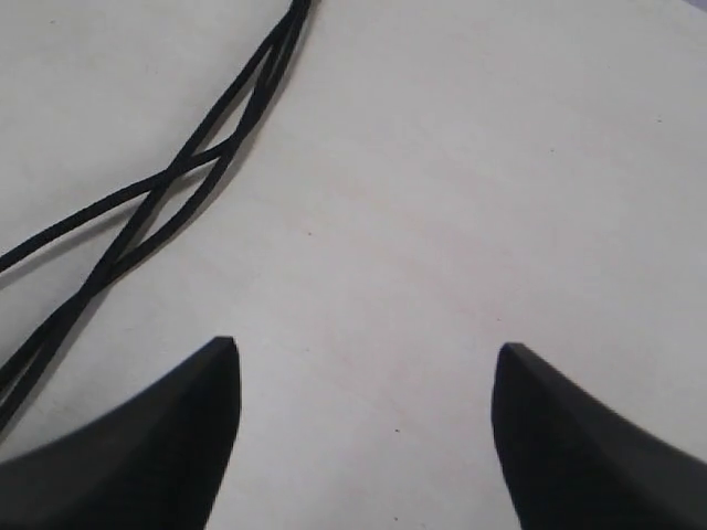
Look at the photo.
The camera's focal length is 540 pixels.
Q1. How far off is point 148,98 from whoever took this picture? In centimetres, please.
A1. Looks like 34.0 centimetres.

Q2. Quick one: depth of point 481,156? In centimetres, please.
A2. It's 35.8 centimetres away.

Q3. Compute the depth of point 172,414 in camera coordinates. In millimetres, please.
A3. Looks like 83 millimetres.

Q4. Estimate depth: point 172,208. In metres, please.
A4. 0.307 metres, roughly.

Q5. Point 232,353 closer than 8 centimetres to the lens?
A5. no

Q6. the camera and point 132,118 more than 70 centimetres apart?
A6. no

